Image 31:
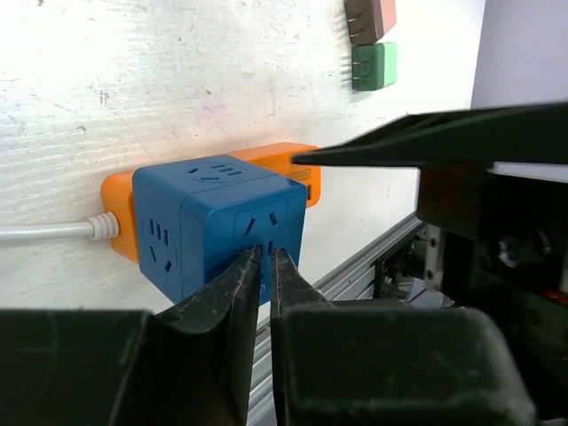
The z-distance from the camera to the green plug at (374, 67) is 12.5 inches.
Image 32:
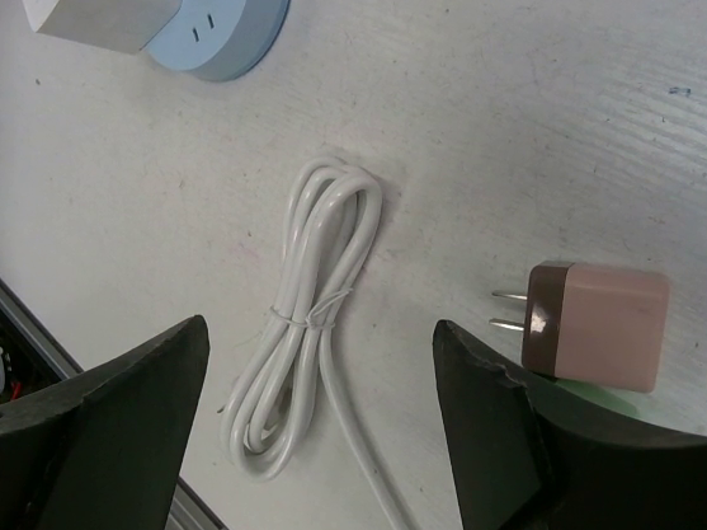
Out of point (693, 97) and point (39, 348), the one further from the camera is point (39, 348).
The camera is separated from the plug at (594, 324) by 6.8 inches.
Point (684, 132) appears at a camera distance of 6.9 inches.
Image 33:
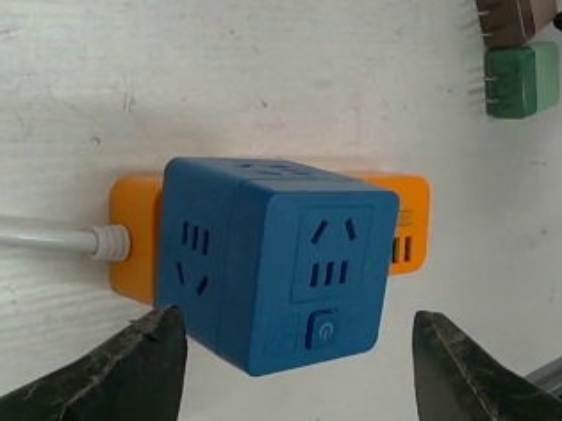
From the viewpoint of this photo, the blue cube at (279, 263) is 8.4 inches away.
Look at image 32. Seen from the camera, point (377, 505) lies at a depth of 10.5 inches.
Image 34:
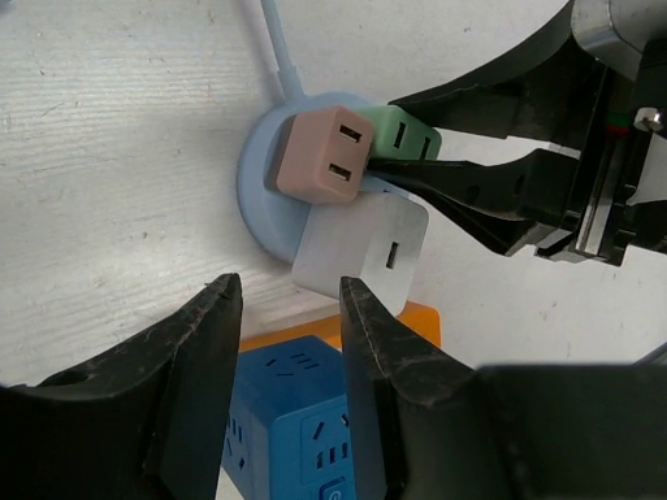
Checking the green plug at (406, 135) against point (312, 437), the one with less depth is point (312, 437).
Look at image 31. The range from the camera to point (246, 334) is 4.7 inches.
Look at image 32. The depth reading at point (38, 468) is 2.6 inches.
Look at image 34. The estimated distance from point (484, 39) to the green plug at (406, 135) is 7.2 inches.
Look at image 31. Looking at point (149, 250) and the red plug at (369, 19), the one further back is the red plug at (369, 19).
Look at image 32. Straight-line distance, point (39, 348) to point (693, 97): 21.1 inches.
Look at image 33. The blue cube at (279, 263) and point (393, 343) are 8.1 inches apart.
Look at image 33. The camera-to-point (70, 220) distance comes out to 10.5 inches.
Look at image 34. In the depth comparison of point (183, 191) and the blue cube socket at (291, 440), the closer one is the blue cube socket at (291, 440).
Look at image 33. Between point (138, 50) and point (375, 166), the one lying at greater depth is point (375, 166).
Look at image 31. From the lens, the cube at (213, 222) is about 5.0 inches away.
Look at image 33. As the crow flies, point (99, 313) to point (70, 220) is 1.5 inches.
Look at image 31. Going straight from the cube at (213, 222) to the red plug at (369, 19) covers 10.4 inches.
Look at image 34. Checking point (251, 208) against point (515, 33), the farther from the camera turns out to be point (515, 33).
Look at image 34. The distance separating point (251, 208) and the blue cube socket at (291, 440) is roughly 4.8 inches.
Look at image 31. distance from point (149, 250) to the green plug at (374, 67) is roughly 10.4 inches
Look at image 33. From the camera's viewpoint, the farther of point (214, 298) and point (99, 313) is point (99, 313).
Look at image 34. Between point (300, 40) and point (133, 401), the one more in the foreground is point (133, 401).
